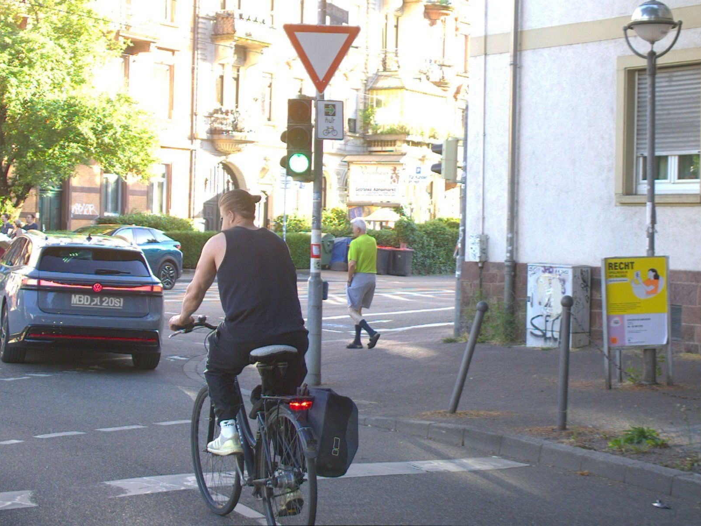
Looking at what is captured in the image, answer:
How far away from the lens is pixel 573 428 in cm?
1152

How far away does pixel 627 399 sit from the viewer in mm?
13770

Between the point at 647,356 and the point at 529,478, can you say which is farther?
the point at 647,356

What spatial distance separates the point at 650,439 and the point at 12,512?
16.0 feet

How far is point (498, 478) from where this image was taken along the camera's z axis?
1009cm

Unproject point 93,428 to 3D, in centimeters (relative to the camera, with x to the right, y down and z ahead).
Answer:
(-202, 129, 1179)

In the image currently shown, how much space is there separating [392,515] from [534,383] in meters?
7.12

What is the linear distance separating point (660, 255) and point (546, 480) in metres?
8.29

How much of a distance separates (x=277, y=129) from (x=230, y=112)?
3.72 m

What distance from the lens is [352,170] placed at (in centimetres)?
6594

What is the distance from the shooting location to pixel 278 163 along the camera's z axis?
61.3 metres

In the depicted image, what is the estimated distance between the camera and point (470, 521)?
8.34 metres

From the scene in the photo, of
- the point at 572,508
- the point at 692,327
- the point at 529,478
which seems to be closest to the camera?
the point at 572,508

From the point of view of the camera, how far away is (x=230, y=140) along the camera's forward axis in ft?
190

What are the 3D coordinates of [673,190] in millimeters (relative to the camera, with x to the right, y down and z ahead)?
(3847, -857, 17922)

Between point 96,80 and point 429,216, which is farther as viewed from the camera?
point 429,216

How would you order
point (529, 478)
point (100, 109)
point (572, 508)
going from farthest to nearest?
point (100, 109), point (529, 478), point (572, 508)

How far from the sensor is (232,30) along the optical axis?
5775 cm

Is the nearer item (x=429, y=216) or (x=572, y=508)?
(x=572, y=508)

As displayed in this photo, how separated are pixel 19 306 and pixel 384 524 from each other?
10.3 meters

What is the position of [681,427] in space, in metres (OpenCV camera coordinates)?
(2.60, 1.28, 11.81)

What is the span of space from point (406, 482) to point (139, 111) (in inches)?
1410

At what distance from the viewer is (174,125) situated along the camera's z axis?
48184 mm
